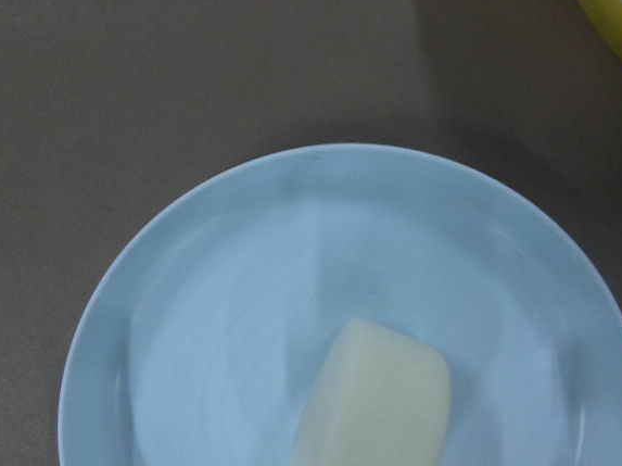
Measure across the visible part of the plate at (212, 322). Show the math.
Actual size ≈ 16.0 cm
Edges: (88, 305), (616, 305)
Size in pixels = 616 - 88 = 528 px
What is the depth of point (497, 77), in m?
0.168
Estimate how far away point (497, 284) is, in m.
0.165
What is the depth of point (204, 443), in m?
0.170
